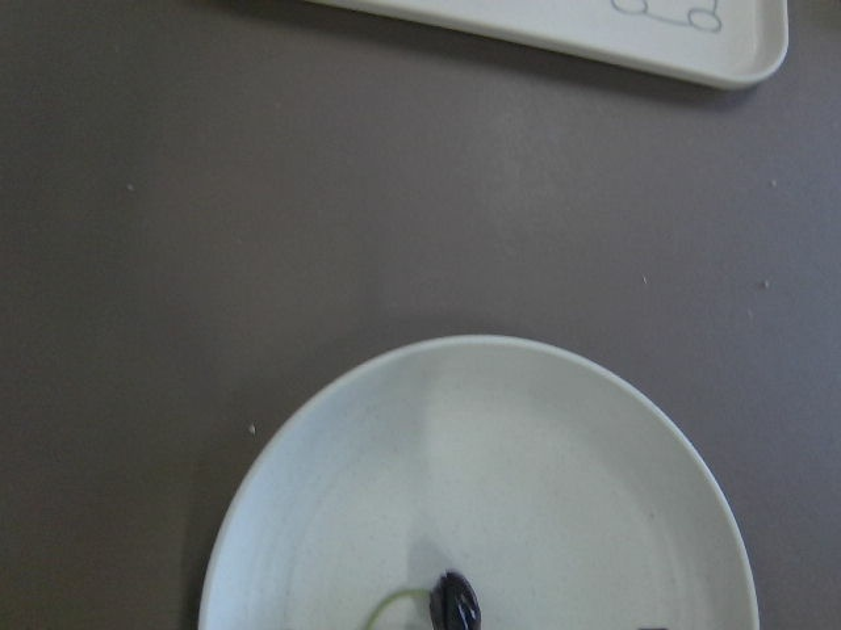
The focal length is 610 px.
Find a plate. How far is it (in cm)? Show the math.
Position in the image: (497, 460)
Endpoints: (242, 483), (715, 483)
Apparent size = 715 − 242 = 473 px
Physical size ≈ 17.7 cm
Depth = focal length × physical size / apparent size = 610 × 17.7 / 473 = 22.8 cm
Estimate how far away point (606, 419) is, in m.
0.242
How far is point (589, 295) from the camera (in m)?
0.265
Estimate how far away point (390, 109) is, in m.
0.268
